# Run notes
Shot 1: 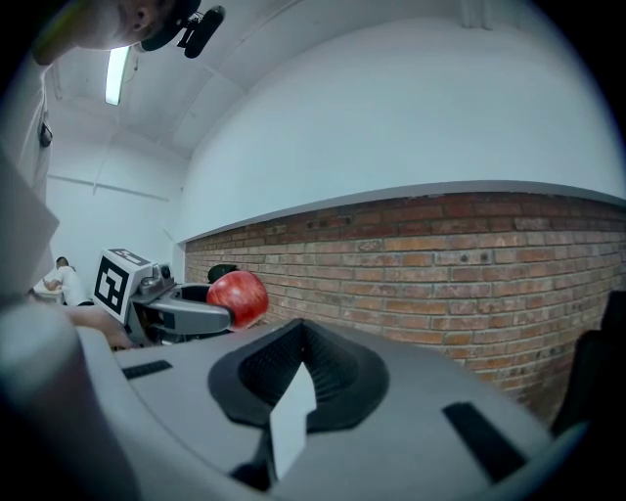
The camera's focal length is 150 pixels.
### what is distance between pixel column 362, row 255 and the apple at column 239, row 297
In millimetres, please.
Straight line: 519 millimeters.

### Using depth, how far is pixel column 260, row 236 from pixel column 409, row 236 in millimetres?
About 807 millimeters, straight-line.

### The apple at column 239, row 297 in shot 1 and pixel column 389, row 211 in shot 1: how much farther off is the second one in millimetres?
Looks like 379 millimeters.

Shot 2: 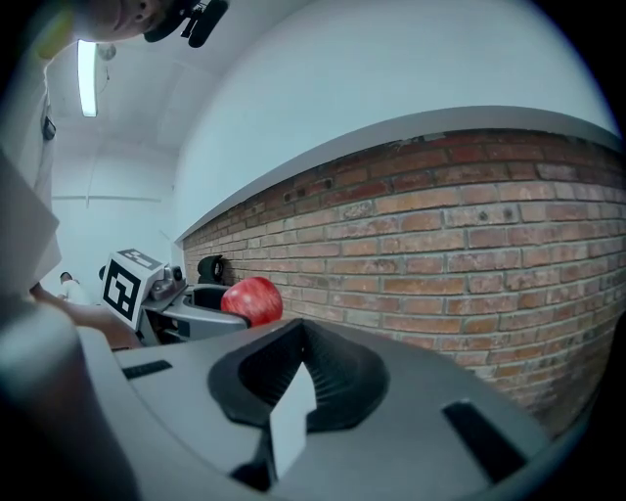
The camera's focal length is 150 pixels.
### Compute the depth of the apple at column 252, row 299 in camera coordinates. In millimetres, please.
The depth is 155 millimeters.

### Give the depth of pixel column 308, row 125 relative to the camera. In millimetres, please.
It's 356 millimeters away.

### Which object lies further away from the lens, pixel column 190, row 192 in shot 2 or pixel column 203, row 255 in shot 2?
My answer is pixel column 203, row 255 in shot 2.

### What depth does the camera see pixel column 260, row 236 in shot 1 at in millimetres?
Around 915 millimeters.

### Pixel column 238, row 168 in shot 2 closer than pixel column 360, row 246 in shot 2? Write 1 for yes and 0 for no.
0

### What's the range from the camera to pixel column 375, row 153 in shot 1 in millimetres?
Its depth is about 436 millimeters.

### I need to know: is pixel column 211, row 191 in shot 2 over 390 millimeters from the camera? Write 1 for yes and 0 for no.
1

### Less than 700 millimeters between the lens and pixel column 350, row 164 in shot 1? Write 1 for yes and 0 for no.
1

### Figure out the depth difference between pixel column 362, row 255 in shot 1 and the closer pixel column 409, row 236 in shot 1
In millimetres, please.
The gap is 92 millimeters.

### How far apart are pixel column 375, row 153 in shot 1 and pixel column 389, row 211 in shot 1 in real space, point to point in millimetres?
Around 226 millimeters, point to point.

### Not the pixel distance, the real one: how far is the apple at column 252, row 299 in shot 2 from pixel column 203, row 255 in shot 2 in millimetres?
The distance is about 1460 millimeters.

